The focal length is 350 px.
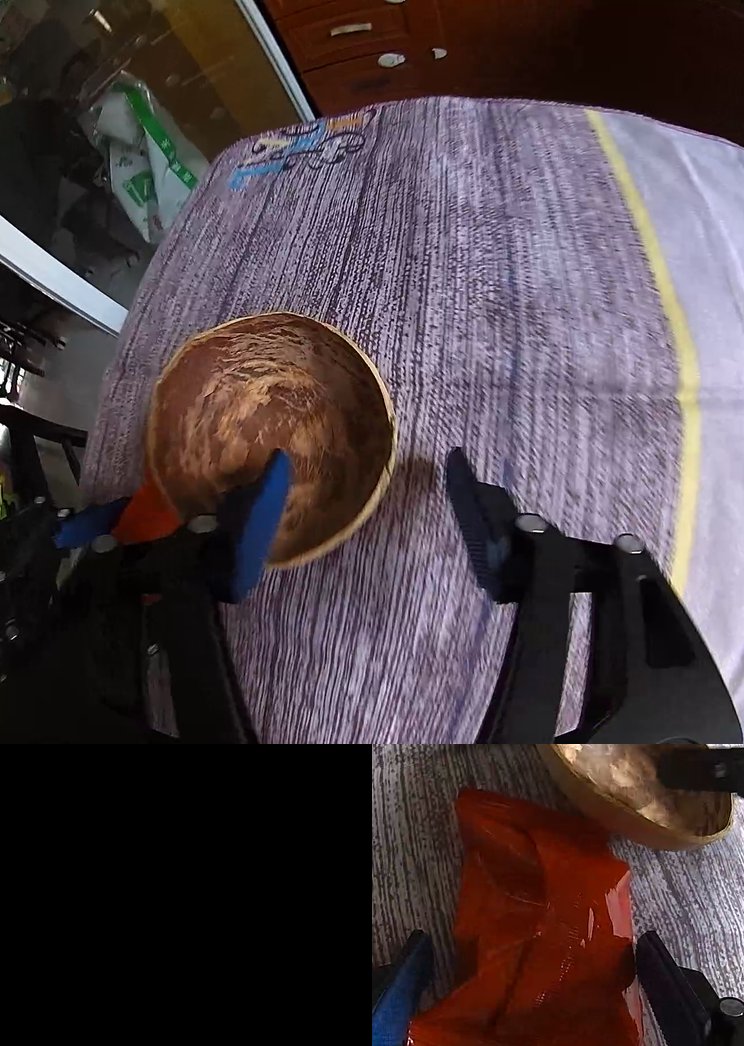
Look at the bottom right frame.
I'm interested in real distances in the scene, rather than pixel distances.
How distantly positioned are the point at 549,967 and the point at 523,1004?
1.4 cm

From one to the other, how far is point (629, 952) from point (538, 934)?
0.103ft

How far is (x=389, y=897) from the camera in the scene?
125mm

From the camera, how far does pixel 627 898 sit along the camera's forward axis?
0.120 m

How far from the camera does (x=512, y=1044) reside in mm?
100

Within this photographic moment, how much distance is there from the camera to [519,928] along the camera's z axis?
0.354ft

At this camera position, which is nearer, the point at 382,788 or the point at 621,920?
the point at 621,920

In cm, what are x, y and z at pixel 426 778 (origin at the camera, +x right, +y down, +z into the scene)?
(-5.8, -5.1, 14.2)

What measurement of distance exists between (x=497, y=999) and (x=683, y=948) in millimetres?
88

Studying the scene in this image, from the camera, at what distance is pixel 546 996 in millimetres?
103

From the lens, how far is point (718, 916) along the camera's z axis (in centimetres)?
15.9

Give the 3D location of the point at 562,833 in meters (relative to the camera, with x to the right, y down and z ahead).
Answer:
(0.002, -0.022, 0.124)

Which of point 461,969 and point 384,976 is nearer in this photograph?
point 384,976

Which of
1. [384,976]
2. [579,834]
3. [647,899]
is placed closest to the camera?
[384,976]

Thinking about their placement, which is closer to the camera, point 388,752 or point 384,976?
point 384,976

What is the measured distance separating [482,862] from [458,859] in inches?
0.82

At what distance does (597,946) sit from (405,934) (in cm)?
7.1

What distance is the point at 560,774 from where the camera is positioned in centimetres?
12.1

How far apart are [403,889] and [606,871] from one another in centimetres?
7.7

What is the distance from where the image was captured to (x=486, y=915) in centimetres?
11.2

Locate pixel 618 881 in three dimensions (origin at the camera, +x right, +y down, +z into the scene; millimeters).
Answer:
(20, -4, 117)

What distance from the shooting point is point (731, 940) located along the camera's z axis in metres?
0.158

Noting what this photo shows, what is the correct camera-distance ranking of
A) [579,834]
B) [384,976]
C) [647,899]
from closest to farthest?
[384,976] < [579,834] < [647,899]
